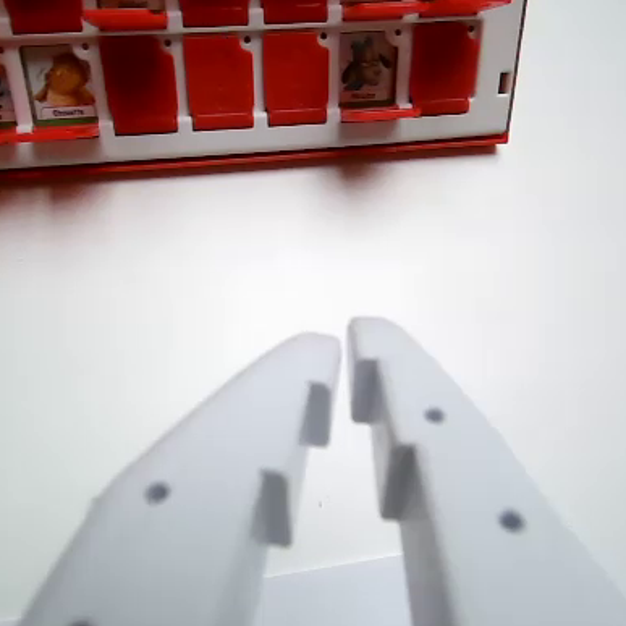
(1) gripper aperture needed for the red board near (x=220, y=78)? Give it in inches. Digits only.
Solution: 1.0
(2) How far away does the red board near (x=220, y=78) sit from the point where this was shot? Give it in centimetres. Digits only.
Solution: 22.7
